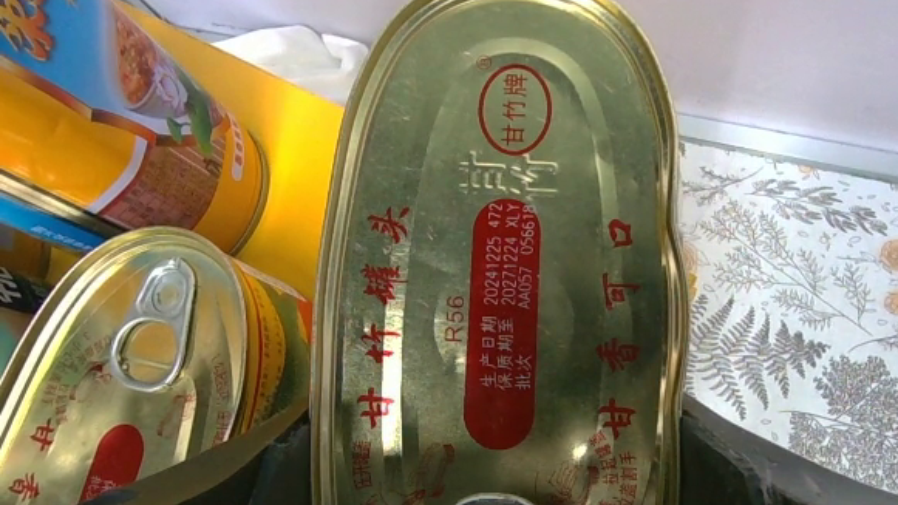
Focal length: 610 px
What's the z-distance of the gold oval fish tin seen at (503,300) from the camera?
Options: 10.6cm | 15.3cm | 22.0cm | 31.7cm
=> 10.6cm
